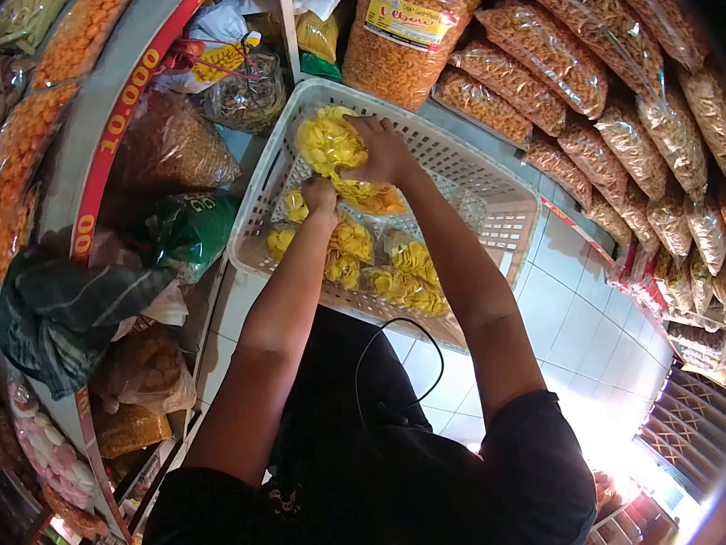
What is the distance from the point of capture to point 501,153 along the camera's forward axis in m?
0.565

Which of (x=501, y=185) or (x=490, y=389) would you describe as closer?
(x=490, y=389)

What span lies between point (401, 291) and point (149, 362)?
0.612 m

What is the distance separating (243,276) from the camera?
2.414ft

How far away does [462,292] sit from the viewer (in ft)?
1.126

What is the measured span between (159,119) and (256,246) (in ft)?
1.162

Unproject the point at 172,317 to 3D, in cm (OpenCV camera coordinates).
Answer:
(-30.8, 7.5, 37.6)

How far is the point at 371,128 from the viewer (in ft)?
1.405

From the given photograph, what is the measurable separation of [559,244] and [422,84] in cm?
76.2

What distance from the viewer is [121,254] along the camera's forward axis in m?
0.309

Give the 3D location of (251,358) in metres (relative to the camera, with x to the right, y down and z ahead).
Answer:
(-0.125, 0.098, 0.291)

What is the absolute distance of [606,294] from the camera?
2.887 feet

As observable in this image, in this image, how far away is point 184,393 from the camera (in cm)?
53.2

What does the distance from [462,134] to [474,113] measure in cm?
7.5

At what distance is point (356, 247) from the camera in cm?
61.8

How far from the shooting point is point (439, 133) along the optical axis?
504mm

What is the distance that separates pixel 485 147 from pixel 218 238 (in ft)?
1.948

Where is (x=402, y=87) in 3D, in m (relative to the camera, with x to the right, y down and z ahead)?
(0.076, -0.329, 0.421)

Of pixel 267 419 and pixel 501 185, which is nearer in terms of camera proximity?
pixel 267 419

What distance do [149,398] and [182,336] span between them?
179 mm
